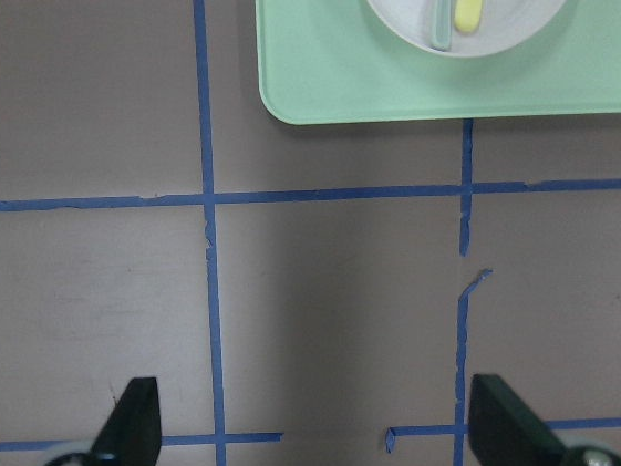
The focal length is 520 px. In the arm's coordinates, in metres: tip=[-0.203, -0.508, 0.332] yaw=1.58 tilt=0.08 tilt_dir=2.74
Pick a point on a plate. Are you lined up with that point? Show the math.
Plate: pixel (508, 21)
Spot straight below the gripper: (284, 258)
Error right in the picture ≈ 0.203 m
Error up in the picture ≈ 0.212 m
Picture right, in the arm's axes = (cos(yaw), sin(yaw)) = (cos(1.58), sin(1.58)) = (-0.009, 1.000)
Picture up, in the arm's axes = (-sin(yaw), cos(yaw)) = (-1.000, -0.009)
Move = error right * picture right + error up * picture up = 0.203 * (-0.009, 1.000) + 0.212 * (-1.000, -0.009) = (-0.214, 0.201) m
New position = tip + move = (-0.203, -0.508) + (-0.214, 0.201) = (-0.417, -0.307) m
Distance to move = sqrt((-0.214)^2 + 0.201^2) = 0.294 m
Lined up (within 0.02 m)? 0.294 >= 0.02, so no
